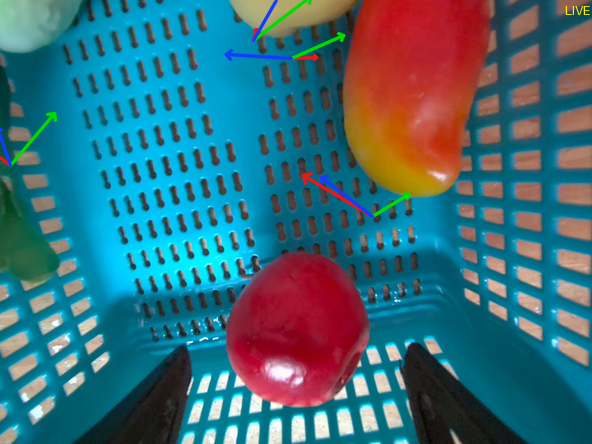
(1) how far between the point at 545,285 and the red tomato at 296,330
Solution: About 9.4 centimetres.
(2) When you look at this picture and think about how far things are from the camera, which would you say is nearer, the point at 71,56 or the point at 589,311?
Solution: The point at 589,311.
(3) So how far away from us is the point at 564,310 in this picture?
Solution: About 8.8 centimetres.
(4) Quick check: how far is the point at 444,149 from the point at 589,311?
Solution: About 6.7 centimetres.
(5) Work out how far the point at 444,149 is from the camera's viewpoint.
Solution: About 9.0 centimetres.
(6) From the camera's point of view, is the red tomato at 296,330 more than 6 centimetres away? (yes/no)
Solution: Yes.
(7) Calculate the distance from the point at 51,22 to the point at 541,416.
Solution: About 24.1 centimetres.
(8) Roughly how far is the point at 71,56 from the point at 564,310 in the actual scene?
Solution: About 24.0 centimetres.
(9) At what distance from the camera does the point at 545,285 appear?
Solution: About 9.3 centimetres.
